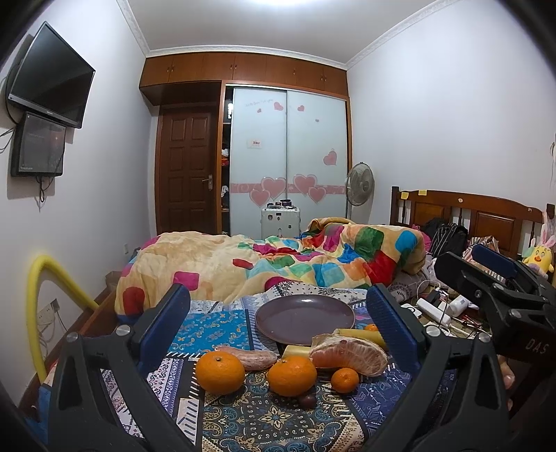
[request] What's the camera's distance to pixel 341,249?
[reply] 1.01 meters
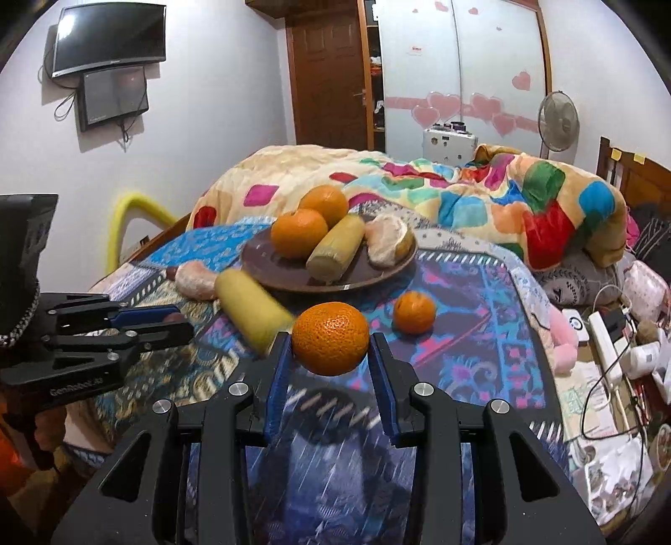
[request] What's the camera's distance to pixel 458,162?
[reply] 1.41 meters
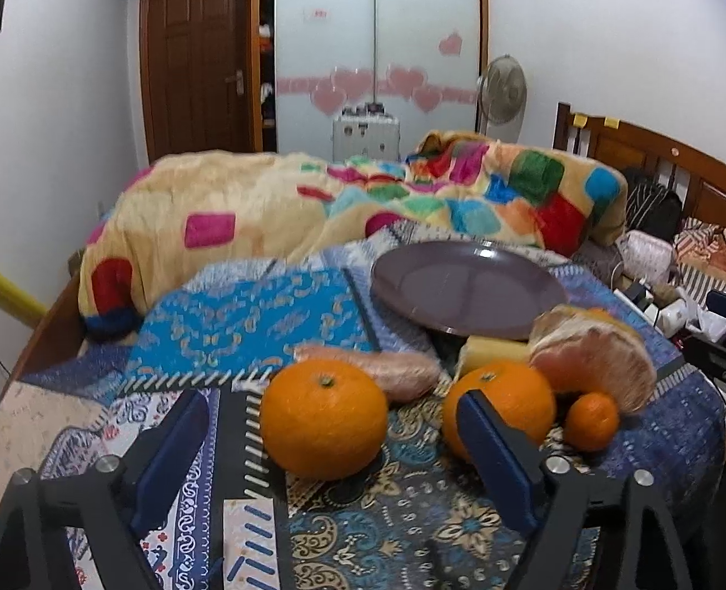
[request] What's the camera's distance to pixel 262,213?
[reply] 0.57 meters
